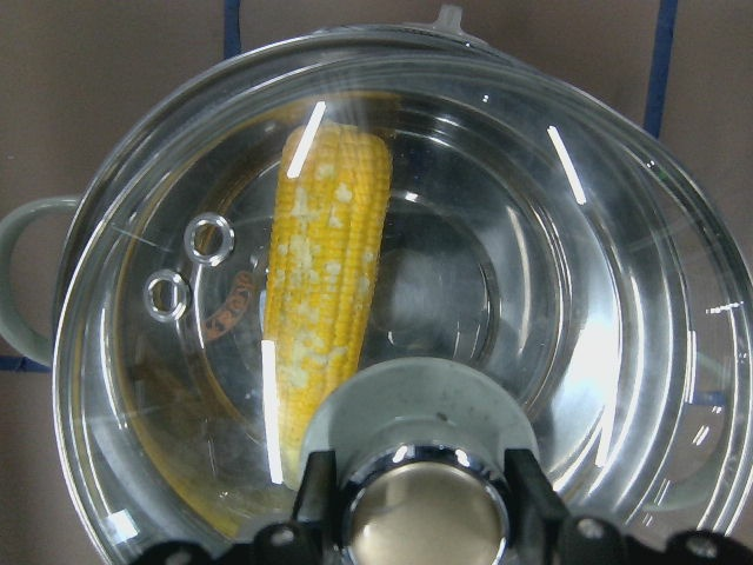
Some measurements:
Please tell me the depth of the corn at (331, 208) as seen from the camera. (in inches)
9.0 inches

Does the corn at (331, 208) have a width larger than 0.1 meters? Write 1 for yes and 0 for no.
0

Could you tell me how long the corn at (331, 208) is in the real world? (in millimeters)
162 millimeters

